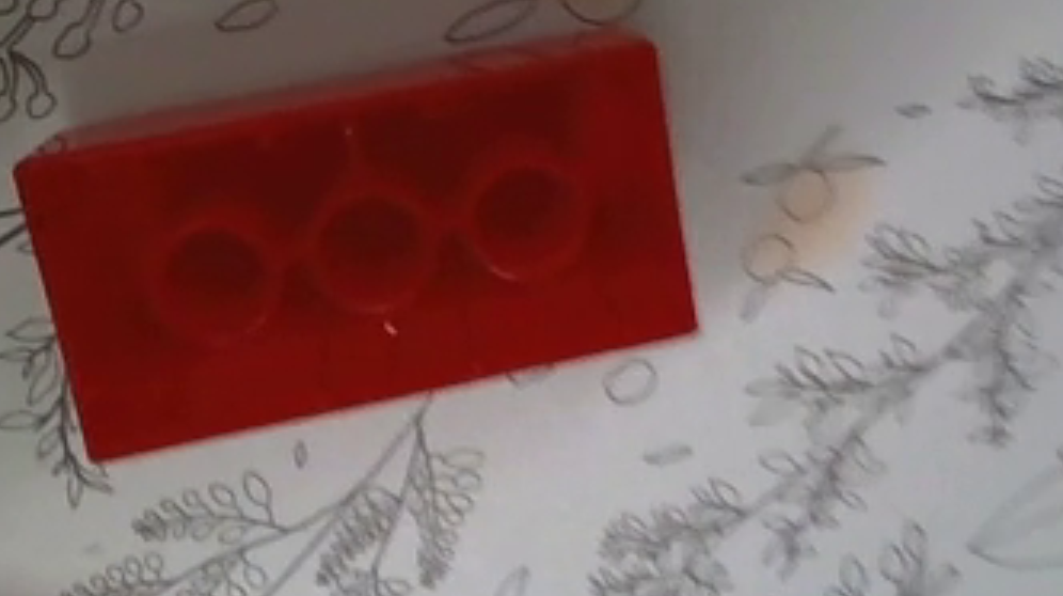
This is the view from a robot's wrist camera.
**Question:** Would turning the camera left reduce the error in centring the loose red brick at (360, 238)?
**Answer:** yes

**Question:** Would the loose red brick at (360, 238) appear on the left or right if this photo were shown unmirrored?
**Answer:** left

